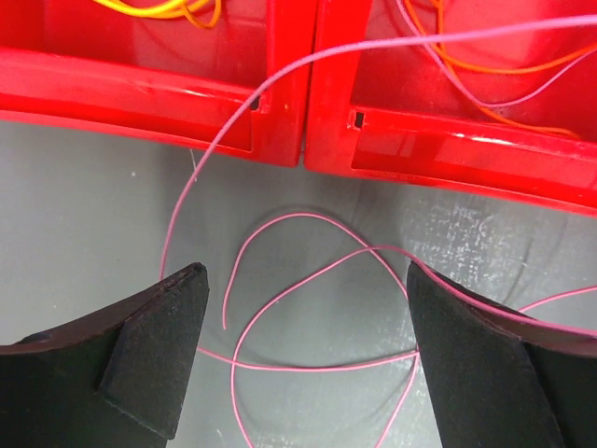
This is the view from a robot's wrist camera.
Based on this photo, what's the distance between the point at (193, 416) and the red bins at (140, 93)?

15 centimeters

How much distance separates the camera from the point at (442, 245)?

16 centimeters

Give the 3D distance separating the point at (93, 398) and the point at (442, 245).

13 centimeters

Depth-wise, which is further back, the point at (264, 125) or the point at (93, 398)?

the point at (264, 125)

I want to know how far the point at (428, 376) is from the camera.

12 centimeters

